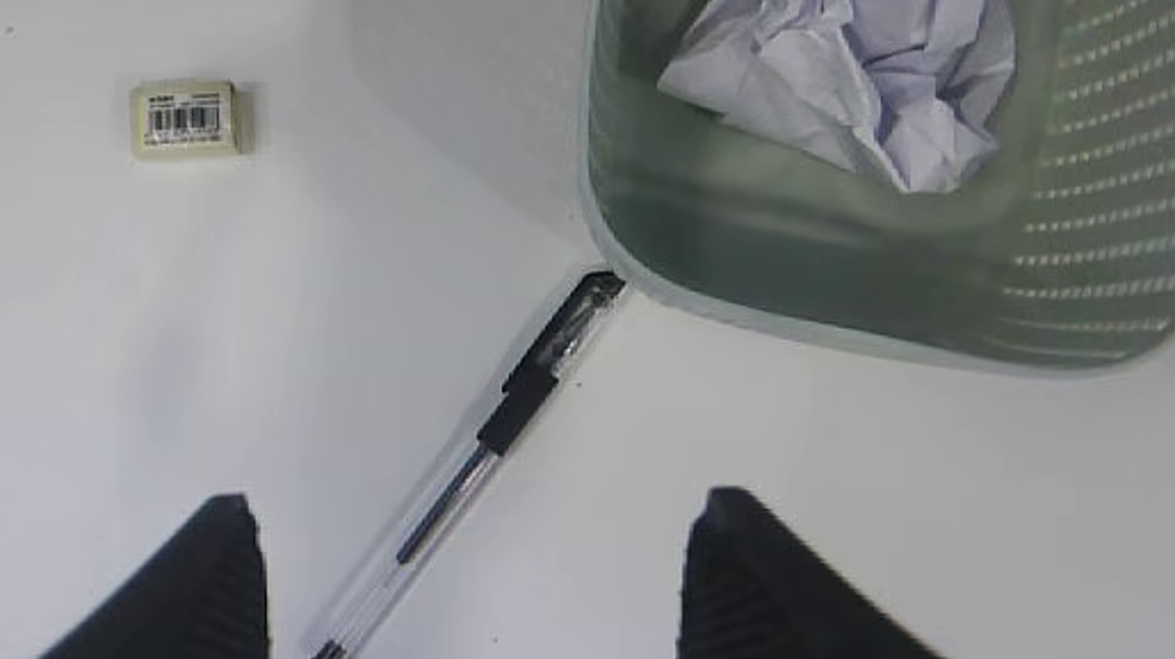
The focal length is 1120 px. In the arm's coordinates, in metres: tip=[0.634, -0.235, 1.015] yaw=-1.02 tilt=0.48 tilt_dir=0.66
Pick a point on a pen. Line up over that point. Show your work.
Pen: at (530, 388)
Going straight down, the gripper lands at: (494, 407)
Offset right in the picture ~ 0.012 m
Offset up in the picture ~ 0.006 m
Picture right, in the arm's axes = (cos(yaw), sin(yaw)) = (cos(-1.02), sin(-1.02)) = (0.523, -0.852)
Picture up, in the arm's axes = (-sin(yaw), cos(yaw)) = (0.852, 0.523)
Move = offset right * picture right + offset up * picture up = 0.012 * (0.523, -0.852) + 0.006 * (0.852, 0.523) = (0.011, -0.007) m
Goal = tip + move = (0.634, -0.235) + (0.011, -0.007) = (0.645, -0.242) m
Length of the move = sqrt(0.011**2 + (-0.007)**2) = 0.013 m
Lined up already (within 0.02 m)? 0.013 < 0.02, so yes
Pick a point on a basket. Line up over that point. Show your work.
Basket: at (815, 277)
Going straight down, the gripper lands at: (494, 407)
Offset right in the picture ~ 0.100 m
Offset up in the picture ~ 0.041 m
Picture right, in the arm's axes = (cos(yaw), sin(yaw)) = (cos(-1.02), sin(-1.02)) = (0.523, -0.852)
Picture up, in the arm's axes = (-sin(yaw), cos(yaw)) = (0.852, 0.523)
Move = offset right * picture right + offset up * picture up = 0.100 * (0.523, -0.852) + 0.041 * (0.852, 0.523) = (0.087, -0.064) m
Goal = tip + move = (0.634, -0.235) + (0.087, -0.064) = (0.721, -0.299) m
Length of the move = sqrt(0.087**2 + (-0.064)**2) = 0.108 m
Lined up already (within 0.02 m)? 0.108 >= 0.02, so no
